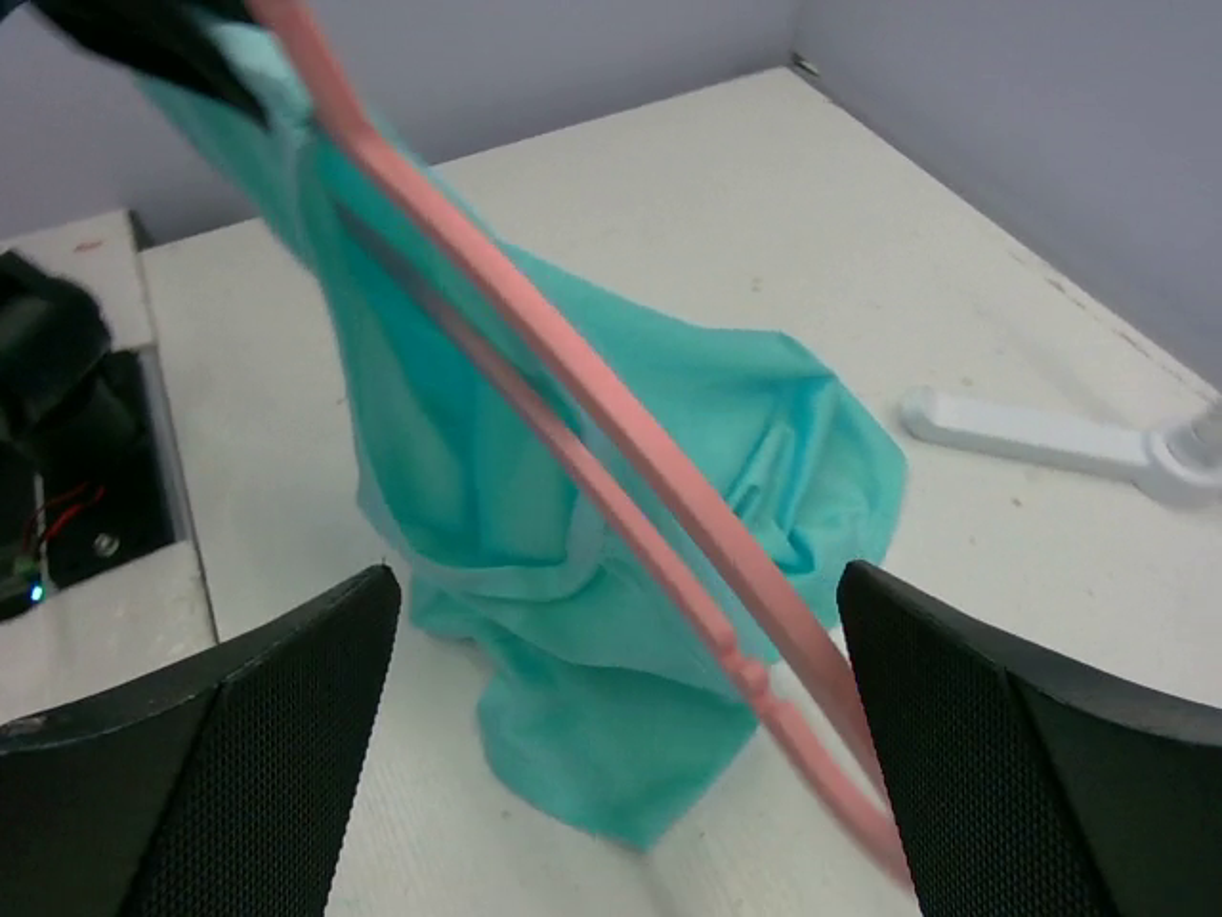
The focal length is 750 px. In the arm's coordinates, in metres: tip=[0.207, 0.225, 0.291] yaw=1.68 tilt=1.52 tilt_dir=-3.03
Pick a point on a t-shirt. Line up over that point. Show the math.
T-shirt: at (631, 736)
Going straight down, the gripper lands at: (628, 842)
Gap right in the image ~ 0.002 m
Gap up in the image ~ 0.052 m
Image right, in the arm's axes = (cos(yaw), sin(yaw)) = (cos(1.68), sin(1.68)) = (-0.109, 0.994)
Image up, in the arm's axes = (-sin(yaw), cos(yaw)) = (-0.994, -0.109)
Move = gap right * image right + gap up * image up = 0.002 * (-0.109, 0.994) + 0.052 * (-0.994, -0.109) = (-0.052, -0.004) m
Target = tip + move = (0.207, 0.225) + (-0.052, -0.004) = (0.155, 0.221) m
Distance to move = sqrt((-0.052)**2 + (-0.004)**2) = 0.052 m
Lined up already (within 0.02 m)? 0.052 >= 0.02, so no
